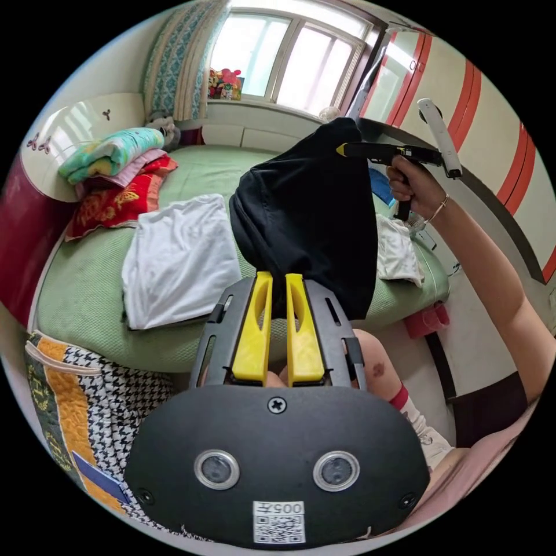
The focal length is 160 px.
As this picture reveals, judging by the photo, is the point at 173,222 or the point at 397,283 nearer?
the point at 173,222

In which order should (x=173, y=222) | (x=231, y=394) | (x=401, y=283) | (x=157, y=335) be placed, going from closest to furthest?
(x=231, y=394) < (x=157, y=335) < (x=173, y=222) < (x=401, y=283)

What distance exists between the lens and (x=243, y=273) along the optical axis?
0.487 m

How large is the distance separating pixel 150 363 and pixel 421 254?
1.568 m

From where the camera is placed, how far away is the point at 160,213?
43.5 centimetres

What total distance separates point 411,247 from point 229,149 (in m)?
1.733

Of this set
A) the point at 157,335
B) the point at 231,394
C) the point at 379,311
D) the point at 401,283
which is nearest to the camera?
the point at 231,394

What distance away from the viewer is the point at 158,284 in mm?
323

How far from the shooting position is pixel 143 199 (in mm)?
502

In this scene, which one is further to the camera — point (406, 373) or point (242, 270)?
point (406, 373)

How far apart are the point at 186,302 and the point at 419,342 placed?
6.225 ft

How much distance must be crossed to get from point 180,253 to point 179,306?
0.476 feet

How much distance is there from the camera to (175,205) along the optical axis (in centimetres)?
46.2

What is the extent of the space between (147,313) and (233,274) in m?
0.237

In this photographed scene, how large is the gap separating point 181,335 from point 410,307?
96.8 centimetres

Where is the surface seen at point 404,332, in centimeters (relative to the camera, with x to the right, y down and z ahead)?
(116.0, 47.8, 122.2)

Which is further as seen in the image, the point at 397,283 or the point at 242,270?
the point at 397,283

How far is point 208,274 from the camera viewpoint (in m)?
0.412

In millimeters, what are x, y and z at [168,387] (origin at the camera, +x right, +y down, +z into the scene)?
(-458, 432, 479)

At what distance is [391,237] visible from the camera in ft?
2.158

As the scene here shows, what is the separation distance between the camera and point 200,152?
106.4cm

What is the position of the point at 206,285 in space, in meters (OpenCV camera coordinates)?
(-0.193, 0.010, 0.396)

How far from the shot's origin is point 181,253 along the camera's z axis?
39.1 centimetres
